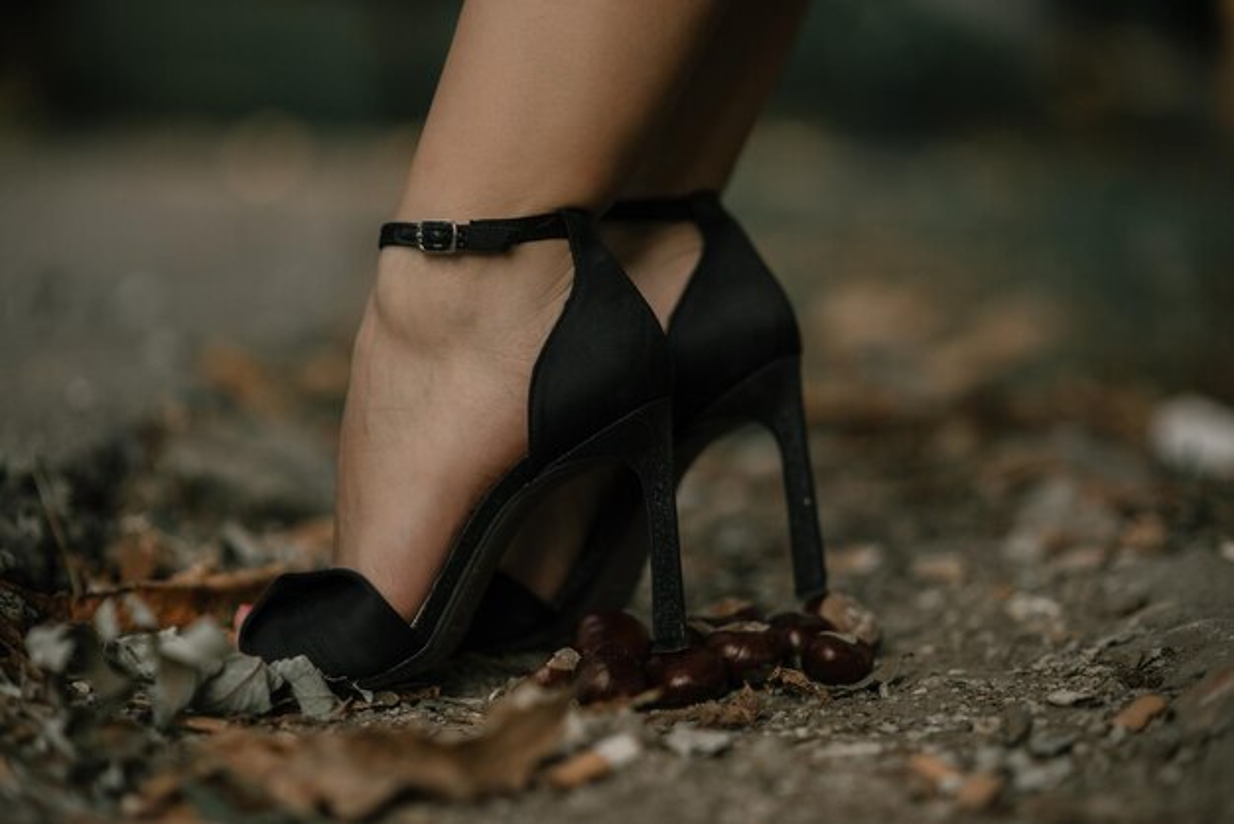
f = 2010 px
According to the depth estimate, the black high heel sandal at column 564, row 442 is 89 centimetres from the camera.
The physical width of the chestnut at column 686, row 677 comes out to 3 centimetres.
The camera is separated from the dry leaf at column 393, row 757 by 73 centimetres.
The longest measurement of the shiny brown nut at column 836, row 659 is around 3 centimetres.
